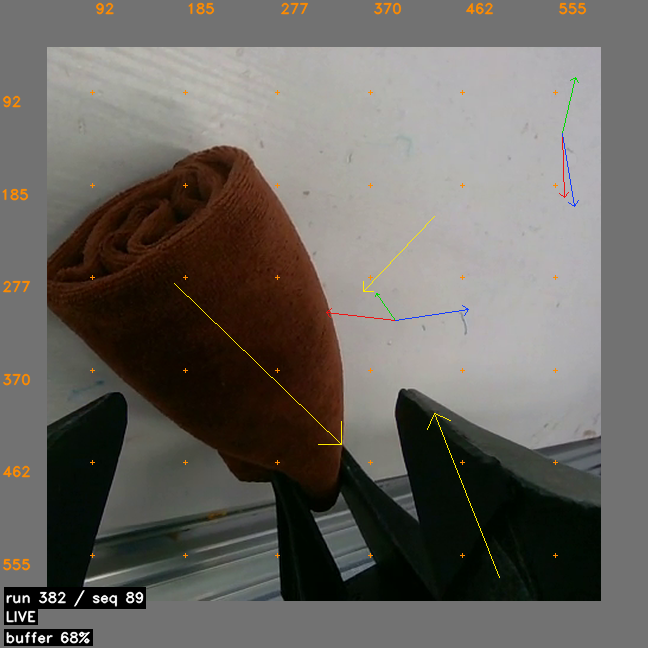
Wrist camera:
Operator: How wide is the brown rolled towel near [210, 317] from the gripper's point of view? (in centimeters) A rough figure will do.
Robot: Approximately 7 cm.
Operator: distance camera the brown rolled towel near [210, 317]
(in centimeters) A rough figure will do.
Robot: Approximately 14 cm.
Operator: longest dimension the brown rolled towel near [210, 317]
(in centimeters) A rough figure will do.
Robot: Approximately 13 cm.
